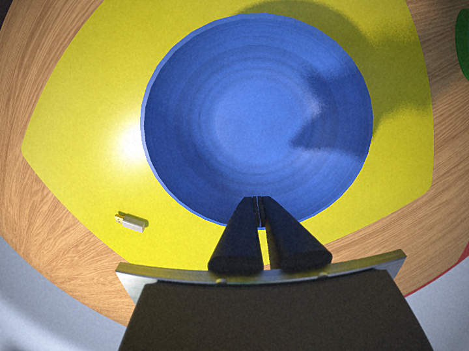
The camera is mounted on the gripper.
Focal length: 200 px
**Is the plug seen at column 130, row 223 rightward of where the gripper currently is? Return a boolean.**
False

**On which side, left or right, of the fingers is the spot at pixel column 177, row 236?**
Left

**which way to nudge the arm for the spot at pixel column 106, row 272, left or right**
Left

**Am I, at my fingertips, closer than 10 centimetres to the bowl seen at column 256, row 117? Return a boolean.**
True

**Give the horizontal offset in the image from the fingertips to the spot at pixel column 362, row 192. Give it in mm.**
Right 122 millimetres

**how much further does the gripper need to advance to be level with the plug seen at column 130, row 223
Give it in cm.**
5.9 centimetres

